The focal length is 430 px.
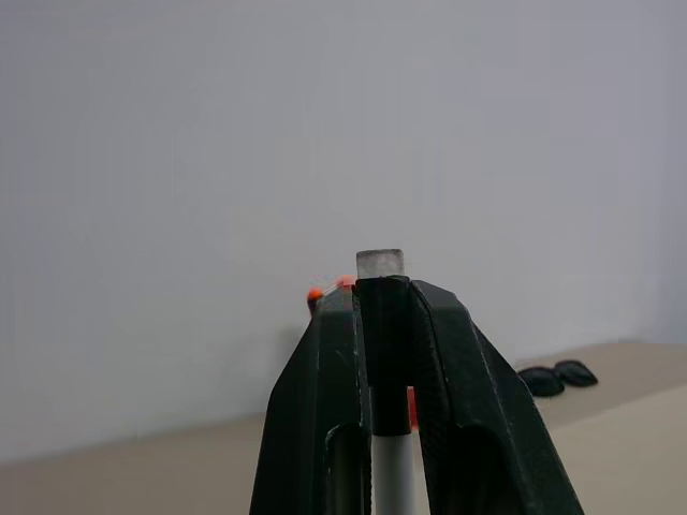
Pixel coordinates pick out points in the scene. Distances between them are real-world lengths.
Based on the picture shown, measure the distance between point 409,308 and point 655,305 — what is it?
3.642 ft

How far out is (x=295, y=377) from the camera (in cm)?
6.6

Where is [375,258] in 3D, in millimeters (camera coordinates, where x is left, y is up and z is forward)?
(-6, 0, 96)

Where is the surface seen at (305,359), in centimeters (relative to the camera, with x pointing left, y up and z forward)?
(0.7, -1.6, 6.9)

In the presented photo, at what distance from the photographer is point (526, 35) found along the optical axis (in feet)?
2.482

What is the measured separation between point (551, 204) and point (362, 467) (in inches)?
33.27

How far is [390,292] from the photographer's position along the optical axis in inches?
3.61

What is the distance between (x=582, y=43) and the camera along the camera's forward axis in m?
0.794

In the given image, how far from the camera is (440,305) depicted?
0.265 feet

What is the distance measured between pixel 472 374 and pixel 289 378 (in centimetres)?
2.8

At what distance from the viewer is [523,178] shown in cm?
77.4

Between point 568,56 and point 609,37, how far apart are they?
0.360 feet

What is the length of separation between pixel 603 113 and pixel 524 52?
0.219m

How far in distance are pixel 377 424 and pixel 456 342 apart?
1.31 inches

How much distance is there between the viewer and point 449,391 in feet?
0.204

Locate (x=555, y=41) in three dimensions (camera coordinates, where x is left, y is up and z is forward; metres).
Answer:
(-0.387, 0.405, 0.776)

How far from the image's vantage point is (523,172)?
77.2 centimetres

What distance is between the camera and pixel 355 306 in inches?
3.33
